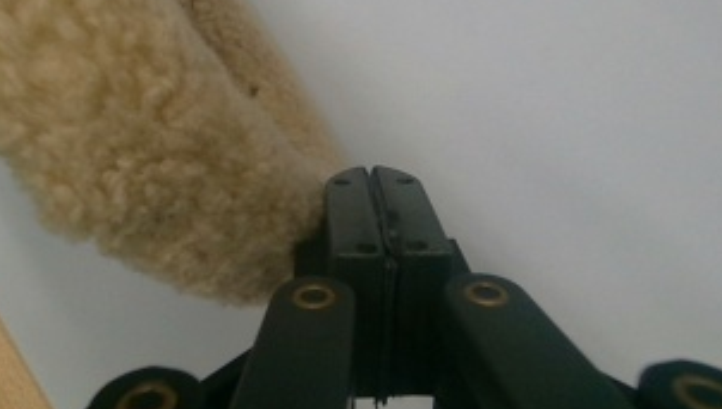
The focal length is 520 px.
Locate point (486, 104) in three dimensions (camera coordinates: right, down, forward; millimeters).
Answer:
(46, -37, 194)

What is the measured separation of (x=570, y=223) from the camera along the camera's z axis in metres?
0.181

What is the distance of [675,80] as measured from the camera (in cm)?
19.7

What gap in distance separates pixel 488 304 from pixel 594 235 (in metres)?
0.124

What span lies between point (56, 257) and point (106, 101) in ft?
0.382

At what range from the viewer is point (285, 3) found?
202 mm

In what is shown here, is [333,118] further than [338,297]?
Yes

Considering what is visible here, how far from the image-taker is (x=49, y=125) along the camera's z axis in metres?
0.081

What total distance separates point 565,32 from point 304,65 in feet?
0.334

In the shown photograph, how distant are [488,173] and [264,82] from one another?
8.4 centimetres

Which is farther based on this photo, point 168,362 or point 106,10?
point 168,362

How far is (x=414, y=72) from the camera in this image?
0.643ft

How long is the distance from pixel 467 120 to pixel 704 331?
0.100 meters

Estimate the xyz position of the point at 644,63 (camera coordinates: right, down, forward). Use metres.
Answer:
(0.106, -0.053, 0.199)

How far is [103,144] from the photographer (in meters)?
0.085

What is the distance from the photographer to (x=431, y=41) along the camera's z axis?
20.1 centimetres

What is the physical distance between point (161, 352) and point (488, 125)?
13.7cm

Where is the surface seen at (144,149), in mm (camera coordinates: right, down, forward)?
(-38, -10, 87)

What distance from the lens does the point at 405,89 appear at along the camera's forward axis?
19.4cm

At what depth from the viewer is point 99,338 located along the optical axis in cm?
16.7
